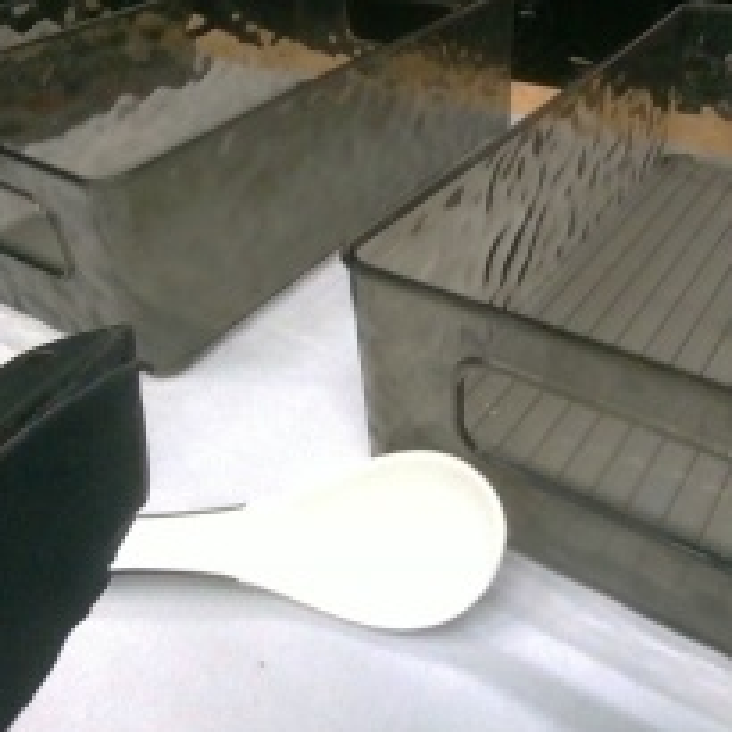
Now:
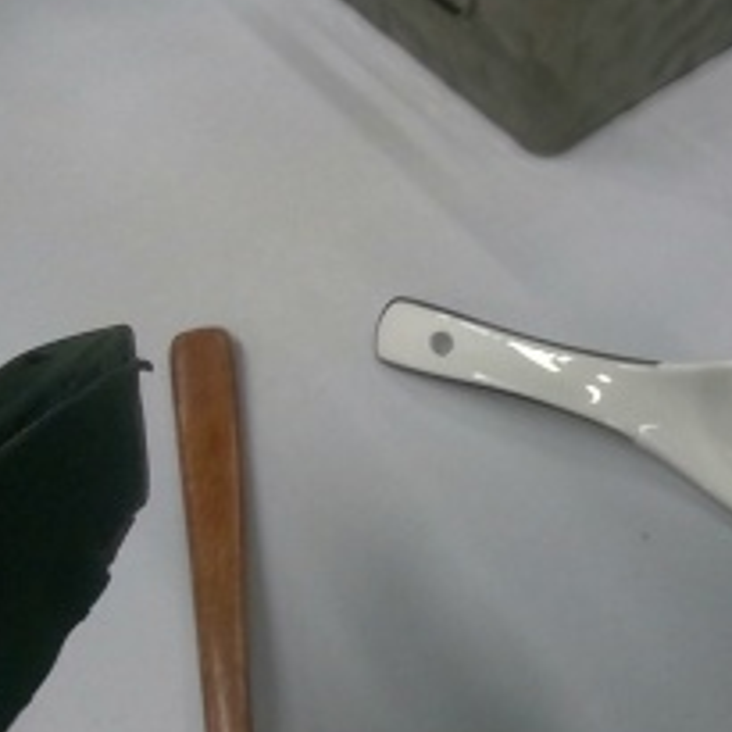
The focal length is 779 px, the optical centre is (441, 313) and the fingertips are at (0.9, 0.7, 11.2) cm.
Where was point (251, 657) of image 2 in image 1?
out of view
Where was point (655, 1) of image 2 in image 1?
[223, 237]
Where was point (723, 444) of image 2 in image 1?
[314, 559]
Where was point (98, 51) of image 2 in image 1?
out of view
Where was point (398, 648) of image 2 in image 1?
out of view
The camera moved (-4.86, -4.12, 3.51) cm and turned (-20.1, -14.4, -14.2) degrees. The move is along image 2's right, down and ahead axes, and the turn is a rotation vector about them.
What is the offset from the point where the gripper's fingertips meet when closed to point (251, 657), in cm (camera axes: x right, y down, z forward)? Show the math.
In image 1: out of view, so can't triangulate
Depth by eye ≈ 16.0 cm
Right of the camera = (x - centre x) * depth / focal length = (251 - 441) * 16.0 / 779 = -3.9 cm
Down from the camera = (y - centre y) * depth / focal length = (657 - 313) * 16.0 / 779 = 7.1 cm
Offset = (right, down, depth) - fingertips = (-3.9, 7.1, 16.0) - (0.9, 0.7, 11.2) = (-4.8, 6.4, 4.8) cm
Between the fingers? no
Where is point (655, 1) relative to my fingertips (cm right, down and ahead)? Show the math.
In image 1: (223, 237)
Lens distortion: small
Without the rotation = (223, 237) rotated by (20.1, 14.4, 14.2) degrees = (474, -84)
Parallax in x = 474 - 655 = -181 px
Pixels from centre = 474 - 441 = 33 px
Depth = (focal length * move right - pixels from centre * move ahead) / parallax = (779 * (-4.86) - 33 * 3.51) / (-181) = (-3785.94 - 115.83) / (-181) = -3901.77 / (-181) = 21.6 cm
Right of the camera = (x - centre x) * depth / focal length = (655 - 441) * 21.6 / 779 = 5.9 cm
Down from the camera = (y - centre y) * depth / focal length = (1 - 313) * 21.6 / 779 = -8.7 cm
Offset = (right, down, depth) - fingertips = (5.9, -8.7, 21.6) - (0.9, 0.7, 11.2) = (5.0, -9.4, 10.4) cm
Between the fingers? no
